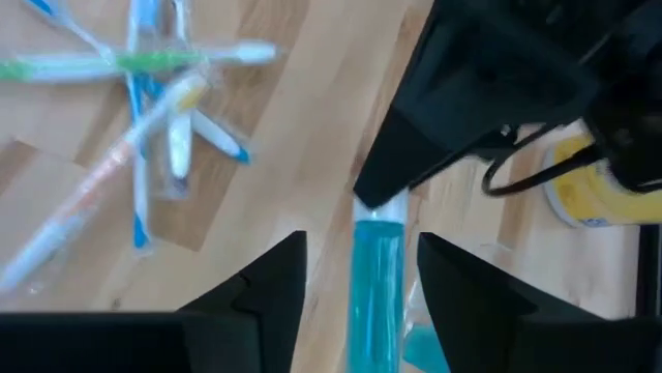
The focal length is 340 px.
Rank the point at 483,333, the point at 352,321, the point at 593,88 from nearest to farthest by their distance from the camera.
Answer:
the point at 483,333 → the point at 593,88 → the point at 352,321

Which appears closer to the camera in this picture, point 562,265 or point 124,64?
point 124,64

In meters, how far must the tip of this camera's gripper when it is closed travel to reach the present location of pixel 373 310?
0.028

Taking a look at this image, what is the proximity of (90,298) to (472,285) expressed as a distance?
23.8 centimetres

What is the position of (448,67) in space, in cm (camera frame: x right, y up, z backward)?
(4.1, 4.2, -11.7)

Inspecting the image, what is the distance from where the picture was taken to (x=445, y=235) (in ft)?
1.055

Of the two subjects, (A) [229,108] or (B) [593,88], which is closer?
(B) [593,88]

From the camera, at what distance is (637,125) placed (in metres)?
0.133

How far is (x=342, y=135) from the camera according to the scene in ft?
0.986

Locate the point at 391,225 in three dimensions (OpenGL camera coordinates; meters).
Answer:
(0.023, -0.014, -0.128)

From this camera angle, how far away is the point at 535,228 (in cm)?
36.7

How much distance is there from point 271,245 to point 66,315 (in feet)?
0.749

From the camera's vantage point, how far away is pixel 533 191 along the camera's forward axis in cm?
37.5

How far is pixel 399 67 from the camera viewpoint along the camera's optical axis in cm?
33.7

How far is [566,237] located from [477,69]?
36.0 centimetres

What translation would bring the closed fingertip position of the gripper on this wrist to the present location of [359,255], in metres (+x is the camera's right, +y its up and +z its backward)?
(0.000, -0.007, -0.018)

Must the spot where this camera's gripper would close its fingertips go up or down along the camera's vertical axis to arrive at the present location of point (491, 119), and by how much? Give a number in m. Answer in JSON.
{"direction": "up", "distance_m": 0.041}

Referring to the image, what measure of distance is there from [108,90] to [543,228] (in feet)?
1.422

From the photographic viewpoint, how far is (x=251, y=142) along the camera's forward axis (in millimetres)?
269

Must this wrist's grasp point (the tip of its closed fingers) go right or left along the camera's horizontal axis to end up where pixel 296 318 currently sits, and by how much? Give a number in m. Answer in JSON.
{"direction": "left", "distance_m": 0.020}

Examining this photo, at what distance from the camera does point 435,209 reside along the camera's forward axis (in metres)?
0.323

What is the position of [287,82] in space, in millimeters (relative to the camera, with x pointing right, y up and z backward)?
(-38, 90, -289)

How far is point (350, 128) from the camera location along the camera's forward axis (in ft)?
0.998

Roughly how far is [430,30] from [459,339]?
0.098m

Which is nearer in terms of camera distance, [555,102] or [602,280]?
[555,102]

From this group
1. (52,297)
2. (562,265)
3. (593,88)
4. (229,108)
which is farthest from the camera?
(562,265)

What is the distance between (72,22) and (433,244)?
0.282 metres
